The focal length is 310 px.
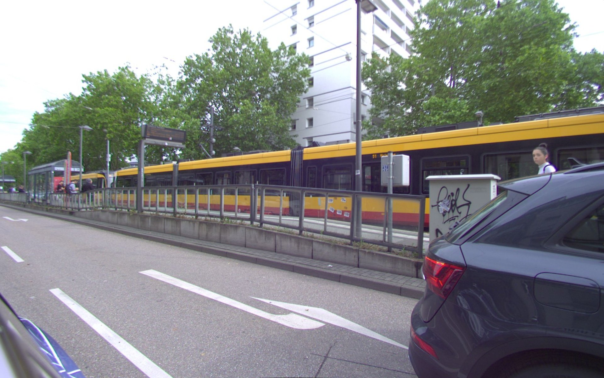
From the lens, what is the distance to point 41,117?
49.1 metres

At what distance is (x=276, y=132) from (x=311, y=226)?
3399 centimetres

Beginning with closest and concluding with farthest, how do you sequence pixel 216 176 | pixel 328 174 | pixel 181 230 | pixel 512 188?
pixel 512 188
pixel 181 230
pixel 328 174
pixel 216 176

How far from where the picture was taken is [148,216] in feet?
35.0

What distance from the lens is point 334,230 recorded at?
6524 millimetres

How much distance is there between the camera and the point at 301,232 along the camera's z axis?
20.6ft

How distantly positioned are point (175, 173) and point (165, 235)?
1312 cm

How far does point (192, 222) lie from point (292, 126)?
38.8 meters

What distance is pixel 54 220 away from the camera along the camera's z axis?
662 inches

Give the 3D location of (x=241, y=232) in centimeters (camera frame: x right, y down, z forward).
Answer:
(-129, 101, 728)

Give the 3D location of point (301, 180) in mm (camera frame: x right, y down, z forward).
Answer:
(192, -343, 14146)

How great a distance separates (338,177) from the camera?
12731 millimetres

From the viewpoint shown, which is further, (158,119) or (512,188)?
(158,119)

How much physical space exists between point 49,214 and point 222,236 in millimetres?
18411

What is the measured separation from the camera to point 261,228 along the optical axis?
6.85 metres

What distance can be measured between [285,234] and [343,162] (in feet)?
22.0

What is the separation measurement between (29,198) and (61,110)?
107ft

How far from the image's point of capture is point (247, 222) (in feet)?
25.7

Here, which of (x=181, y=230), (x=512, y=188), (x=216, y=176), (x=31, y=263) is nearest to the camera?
(x=512, y=188)

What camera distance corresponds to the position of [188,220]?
893cm

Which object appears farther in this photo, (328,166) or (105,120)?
(105,120)

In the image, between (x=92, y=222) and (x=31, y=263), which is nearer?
(x=31, y=263)

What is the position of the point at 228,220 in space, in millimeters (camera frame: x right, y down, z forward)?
(-1727, 801, 7863)
